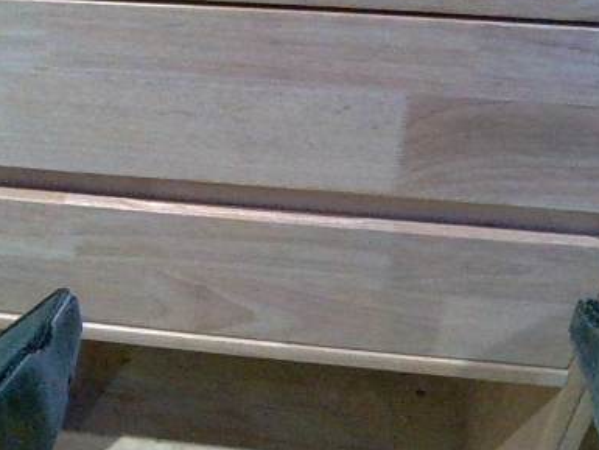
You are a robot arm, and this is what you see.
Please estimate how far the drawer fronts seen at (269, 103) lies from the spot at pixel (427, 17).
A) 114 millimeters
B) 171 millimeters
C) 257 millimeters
A) 114 millimeters
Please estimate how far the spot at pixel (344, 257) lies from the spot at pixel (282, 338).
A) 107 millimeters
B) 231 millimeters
A) 107 millimeters
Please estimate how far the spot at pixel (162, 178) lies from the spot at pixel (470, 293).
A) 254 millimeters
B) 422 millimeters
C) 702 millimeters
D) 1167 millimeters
A) 254 millimeters
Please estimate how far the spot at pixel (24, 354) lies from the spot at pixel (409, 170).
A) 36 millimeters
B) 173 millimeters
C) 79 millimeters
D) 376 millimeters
D) 376 millimeters
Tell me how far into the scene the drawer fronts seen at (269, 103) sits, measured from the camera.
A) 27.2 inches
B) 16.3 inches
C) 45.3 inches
B) 16.3 inches
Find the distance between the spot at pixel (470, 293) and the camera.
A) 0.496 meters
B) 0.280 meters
A) 0.496 meters
